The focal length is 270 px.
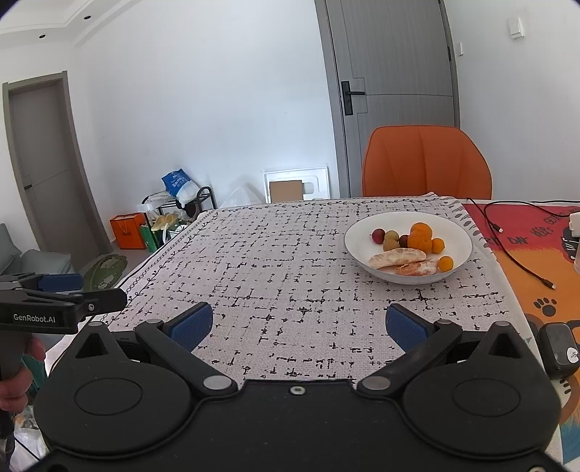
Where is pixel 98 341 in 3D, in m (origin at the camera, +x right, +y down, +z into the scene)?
(-0.068, 0.035, 0.069)

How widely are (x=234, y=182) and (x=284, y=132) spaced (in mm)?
556

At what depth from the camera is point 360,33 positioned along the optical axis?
4.413ft

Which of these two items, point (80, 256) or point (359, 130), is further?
point (80, 256)

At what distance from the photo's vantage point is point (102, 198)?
7.467 ft

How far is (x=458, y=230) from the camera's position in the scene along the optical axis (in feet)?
1.282

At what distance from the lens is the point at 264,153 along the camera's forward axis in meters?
1.886

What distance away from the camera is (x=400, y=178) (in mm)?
839

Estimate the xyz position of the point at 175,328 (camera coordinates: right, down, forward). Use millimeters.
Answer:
(-49, 36, 97)

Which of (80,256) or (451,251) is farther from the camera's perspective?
(80,256)

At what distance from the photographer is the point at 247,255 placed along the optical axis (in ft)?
1.580

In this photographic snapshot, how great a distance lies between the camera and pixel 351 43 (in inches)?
54.89

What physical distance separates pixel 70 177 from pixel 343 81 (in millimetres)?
2621

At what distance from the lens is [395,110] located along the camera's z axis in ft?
5.104

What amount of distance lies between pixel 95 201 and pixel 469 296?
3051mm

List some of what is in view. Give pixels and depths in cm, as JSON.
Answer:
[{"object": "fruit bowl", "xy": [457, 232], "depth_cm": 39.0}, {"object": "tablecloth", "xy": [290, 261], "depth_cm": 45.3}]

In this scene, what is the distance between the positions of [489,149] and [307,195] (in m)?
1.268
